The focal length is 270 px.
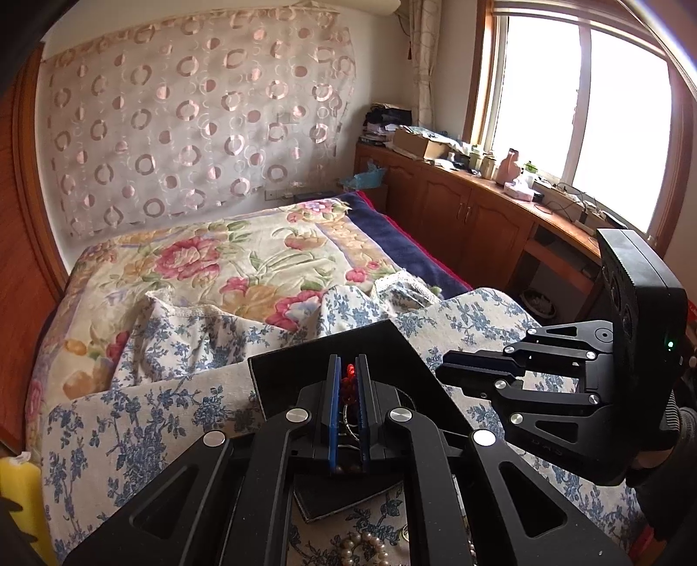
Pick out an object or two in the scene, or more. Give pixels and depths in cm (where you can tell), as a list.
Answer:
- box (305, 357): 21.2 cm
- red cord (348, 372)

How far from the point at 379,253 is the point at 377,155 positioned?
1.19m

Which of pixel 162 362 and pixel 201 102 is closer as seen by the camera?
pixel 162 362

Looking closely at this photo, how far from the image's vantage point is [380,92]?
5.610 feet

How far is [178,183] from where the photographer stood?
1440 mm

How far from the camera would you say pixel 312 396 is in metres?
0.10

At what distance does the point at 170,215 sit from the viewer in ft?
5.03

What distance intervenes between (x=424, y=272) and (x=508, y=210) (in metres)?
0.63

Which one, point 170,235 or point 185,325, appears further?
point 170,235

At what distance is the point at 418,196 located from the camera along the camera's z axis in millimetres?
1585

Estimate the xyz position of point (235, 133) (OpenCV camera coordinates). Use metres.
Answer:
(-0.765, -1.104, 1.450)

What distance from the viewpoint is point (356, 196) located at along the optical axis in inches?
53.72

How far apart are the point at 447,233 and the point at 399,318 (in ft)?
4.37

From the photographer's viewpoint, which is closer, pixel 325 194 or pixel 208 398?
pixel 208 398

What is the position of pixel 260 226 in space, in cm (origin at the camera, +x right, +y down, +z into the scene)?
(-38.1, -30.4, 109.1)

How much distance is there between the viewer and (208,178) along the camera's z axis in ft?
5.08

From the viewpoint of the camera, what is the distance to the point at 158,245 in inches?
35.91

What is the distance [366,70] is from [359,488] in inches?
92.83
